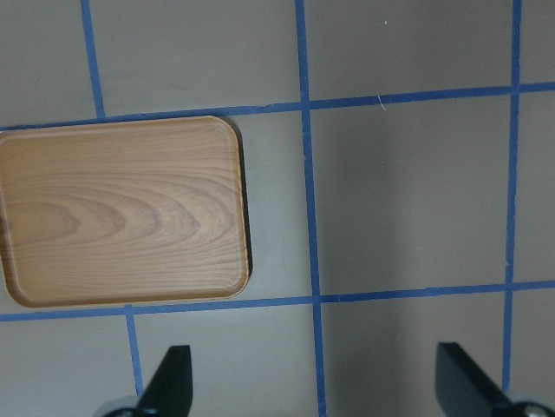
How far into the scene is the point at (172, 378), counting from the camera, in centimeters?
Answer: 12 cm
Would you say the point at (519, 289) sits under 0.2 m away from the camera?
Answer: nope
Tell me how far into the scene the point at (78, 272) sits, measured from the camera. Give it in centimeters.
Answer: 50 cm
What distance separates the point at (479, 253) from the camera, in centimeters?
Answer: 49 cm
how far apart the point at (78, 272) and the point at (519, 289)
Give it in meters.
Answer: 0.55 m
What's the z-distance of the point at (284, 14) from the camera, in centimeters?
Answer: 45 cm
